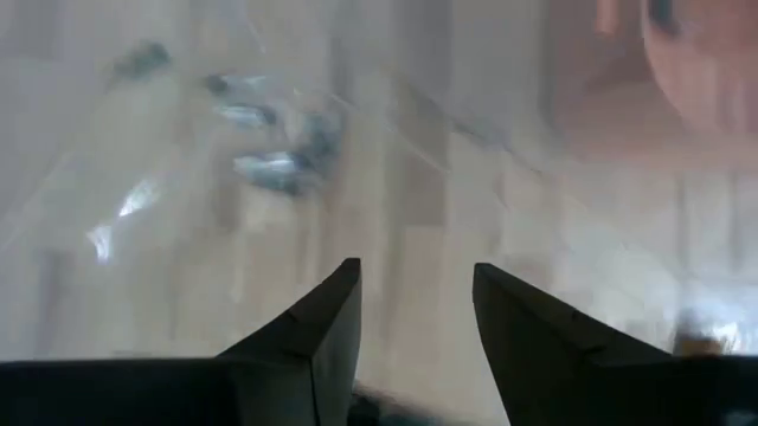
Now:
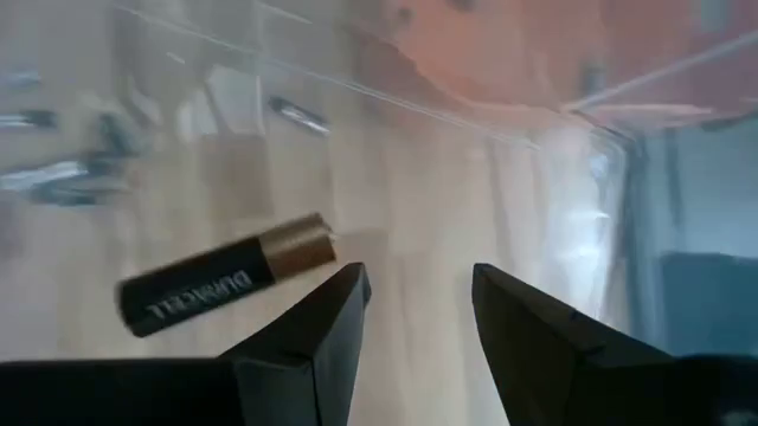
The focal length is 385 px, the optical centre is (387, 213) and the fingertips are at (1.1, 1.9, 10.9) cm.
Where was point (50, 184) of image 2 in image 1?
[264, 170]
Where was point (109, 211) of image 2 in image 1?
[304, 204]
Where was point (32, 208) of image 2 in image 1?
[247, 191]
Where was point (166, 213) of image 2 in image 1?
[350, 213]
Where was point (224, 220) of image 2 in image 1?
[398, 227]
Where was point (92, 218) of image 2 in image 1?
[291, 207]
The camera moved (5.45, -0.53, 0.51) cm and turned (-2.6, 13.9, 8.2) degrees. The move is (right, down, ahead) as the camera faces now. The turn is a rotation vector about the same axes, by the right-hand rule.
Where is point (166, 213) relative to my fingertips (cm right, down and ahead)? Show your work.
Same point in image 1: (350, 213)
Lens distortion: small
Without the rotation = (350, 213) rotated by (2.6, -13.9, -8.2) degrees = (251, 208)
Shift in x = 251 − 166 = 85 px
Pixels from centre = 251 − 387 = -136 px
Depth = (focal length × move right − pixels from centre × move ahead) / shift = (385 × 5.45 − (-136) × 0.51) / 85 = (2098.25 − (-69.36)) / 85 = 2167.61 / 85 = 25.5 cm
Right of the camera ≈ -14.8 cm
Down from the camera ≈ 0.0 cm
Offset = (right, down, depth) − fingertips = (-14.8, 0.0, 25.5) − (1.1, 1.9, 10.9) = (-15.9, -1.9, 14.6) cm
Is that point where the fingertips would close? no
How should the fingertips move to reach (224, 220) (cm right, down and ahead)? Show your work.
Same point in image 1: (398, 227)
Lens distortion: small
Without the rotation = (398, 227) rotated by (2.6, -13.9, -8.2) degrees = (304, 215)
Shift in x = 304 − 224 = 80 px
Pixels from centre = 304 − 387 = -83 px
Depth = (focal length × move right − pixels from centre × move ahead) / shift = (385 × 5.45 − (-83) × 0.51) / 80 = (2098.25 − (-42.33)) / 80 = 2140.58 / 80 = 26.8 cm
Right of the camera = (x − centre x) × depth / focal length = (224 − 387) × 26.8 / 385 = -11.3 cm
Down from the camera = (y − centre y) × depth / focal length = (220 − 213) × 26.8 / 385 = 0.5 cm
Offset = (right, down, depth) − fingertips = (-11.3, 0.5, 26.8) − (1.1, 1.9, 10.9) = (-12.4, -1.4, 15.9) cm
Is that point where the fingertips would close? no
